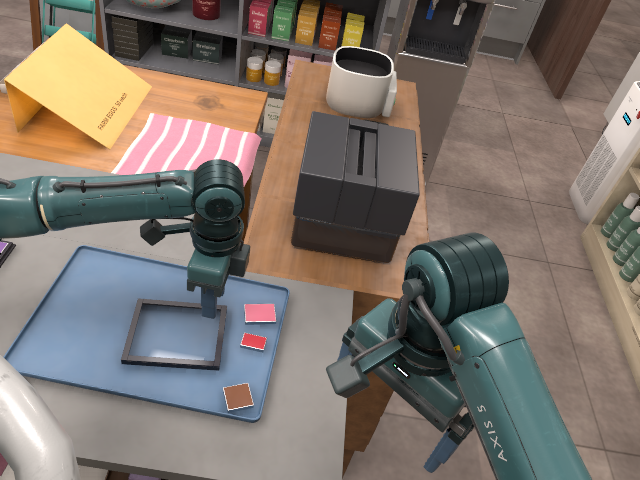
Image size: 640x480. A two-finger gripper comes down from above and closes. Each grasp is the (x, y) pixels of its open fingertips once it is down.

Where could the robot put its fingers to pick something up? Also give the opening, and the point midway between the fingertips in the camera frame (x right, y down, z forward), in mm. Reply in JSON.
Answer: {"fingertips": [[123, 330], [152, 332]], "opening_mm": 45, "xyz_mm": [-285, 144, 859]}

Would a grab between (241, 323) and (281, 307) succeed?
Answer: No

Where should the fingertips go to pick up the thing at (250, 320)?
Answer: [[259, 302], [261, 329]]

